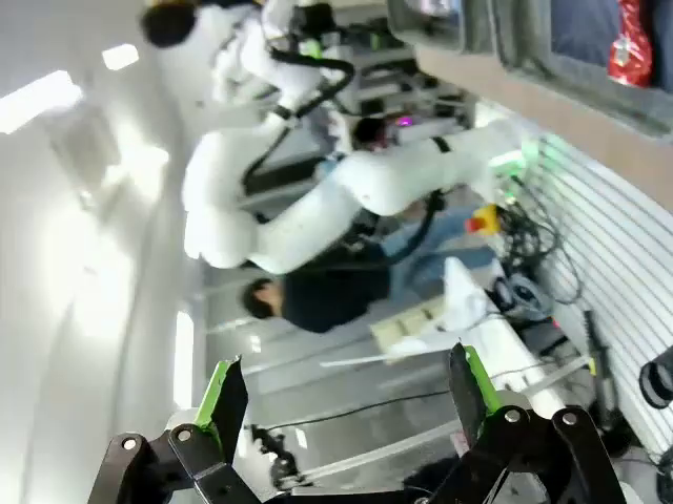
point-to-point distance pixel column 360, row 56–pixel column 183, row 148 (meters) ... 3.7
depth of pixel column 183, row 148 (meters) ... 5.0
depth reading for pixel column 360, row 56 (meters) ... 2.0
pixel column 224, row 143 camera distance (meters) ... 0.7
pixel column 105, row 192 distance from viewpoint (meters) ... 2.7
